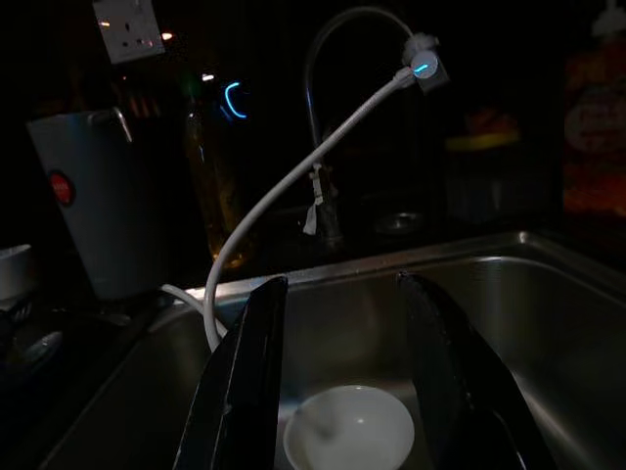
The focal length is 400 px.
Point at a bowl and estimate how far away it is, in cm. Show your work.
Pixel: (350, 426)
Endpoints: (286, 427), (413, 427)
Size in pixels = 413 - 286 = 127 px
True size ≈ 15.9 cm
Distance from the camera = focal length · true size / size in pixels = 400 · 15.9 / 127 = 50.1 cm
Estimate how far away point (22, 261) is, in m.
0.554
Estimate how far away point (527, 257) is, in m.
0.491
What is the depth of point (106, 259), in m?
0.513
